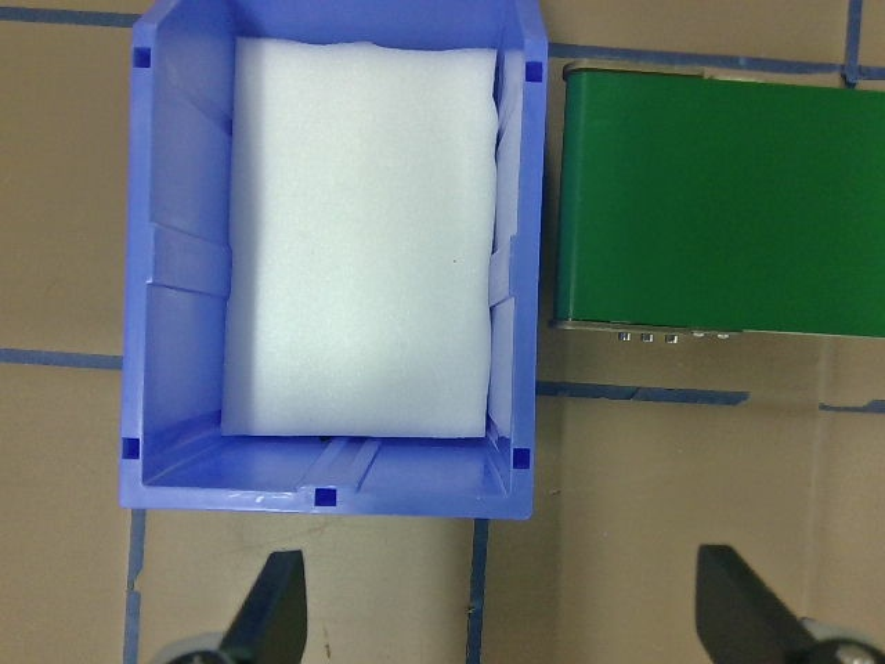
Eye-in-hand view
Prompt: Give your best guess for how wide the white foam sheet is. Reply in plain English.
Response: Somewhere near 6.6 in.

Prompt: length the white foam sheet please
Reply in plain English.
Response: I'd say 9.9 in.

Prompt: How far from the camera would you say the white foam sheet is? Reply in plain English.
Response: Roughly 16.2 in.

